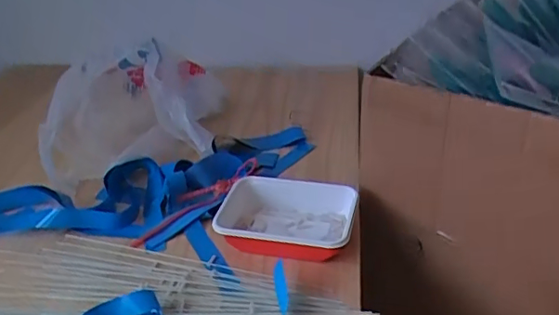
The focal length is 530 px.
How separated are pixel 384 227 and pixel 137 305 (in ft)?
1.061

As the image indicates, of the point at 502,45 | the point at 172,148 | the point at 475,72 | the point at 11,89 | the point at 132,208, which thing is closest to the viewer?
the point at 502,45

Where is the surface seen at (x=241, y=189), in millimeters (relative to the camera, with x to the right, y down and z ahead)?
(-51, 43, 731)

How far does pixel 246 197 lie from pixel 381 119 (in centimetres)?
21.4

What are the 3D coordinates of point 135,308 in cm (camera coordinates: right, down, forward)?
(-15.1, 15.9, 57.1)

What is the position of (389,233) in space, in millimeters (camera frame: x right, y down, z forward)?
(147, 102, 701)

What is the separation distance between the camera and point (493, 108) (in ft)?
1.844

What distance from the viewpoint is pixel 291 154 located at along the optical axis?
2.955 ft

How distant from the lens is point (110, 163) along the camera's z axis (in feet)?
2.770

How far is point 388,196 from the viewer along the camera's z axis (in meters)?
0.698

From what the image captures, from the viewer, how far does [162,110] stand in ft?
2.645

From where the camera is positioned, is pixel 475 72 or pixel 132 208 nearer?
pixel 475 72

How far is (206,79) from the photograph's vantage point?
3.099 ft

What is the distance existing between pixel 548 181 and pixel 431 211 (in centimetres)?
15.9

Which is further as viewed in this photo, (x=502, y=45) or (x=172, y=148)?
(x=172, y=148)

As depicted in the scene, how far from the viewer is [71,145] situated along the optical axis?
0.831 m

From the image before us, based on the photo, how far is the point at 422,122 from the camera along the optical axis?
24.86 inches

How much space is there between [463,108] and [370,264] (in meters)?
0.270

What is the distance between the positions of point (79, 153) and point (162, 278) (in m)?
0.304

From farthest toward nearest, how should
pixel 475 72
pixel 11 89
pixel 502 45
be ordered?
pixel 11 89 > pixel 475 72 > pixel 502 45

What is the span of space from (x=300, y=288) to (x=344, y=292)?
2.11 inches

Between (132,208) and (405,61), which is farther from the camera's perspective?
(132,208)

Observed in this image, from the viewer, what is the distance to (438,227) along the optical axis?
2.145 ft
